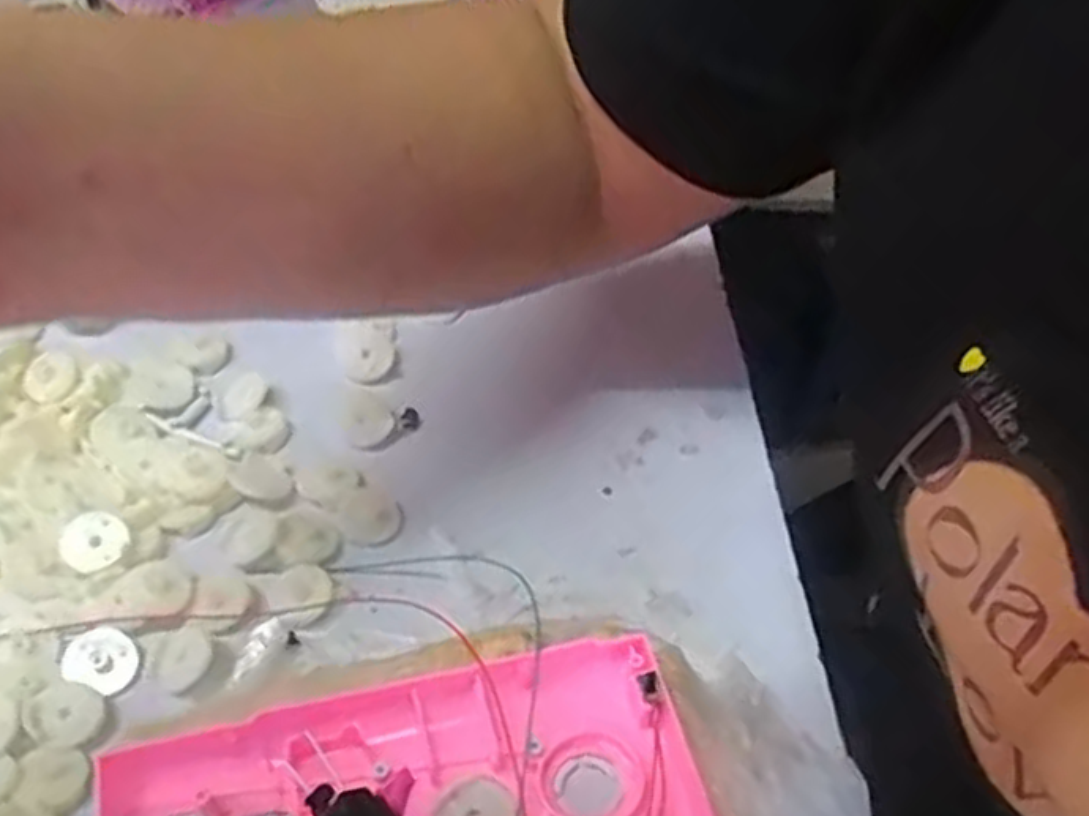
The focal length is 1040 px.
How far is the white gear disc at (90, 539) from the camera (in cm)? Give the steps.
Edge pixels: (57, 542), (132, 542)
True size ≈ 2.6 cm
Size in pixels = 132 - 57 = 75 px
Depth = focal length * true size / size in pixels = 1040 * 2.6 / 75 = 36.1 cm
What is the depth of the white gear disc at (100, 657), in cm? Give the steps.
Edge pixels: (67, 644), (138, 674)
True size ≈ 2.6 cm
Size in pixels = sqrt((138 - 67)^2 + (674 - 644)^2) = 77 px
Depth = focal length * true size / size in pixels = 1040 * 2.6 / 77 = 35.1 cm
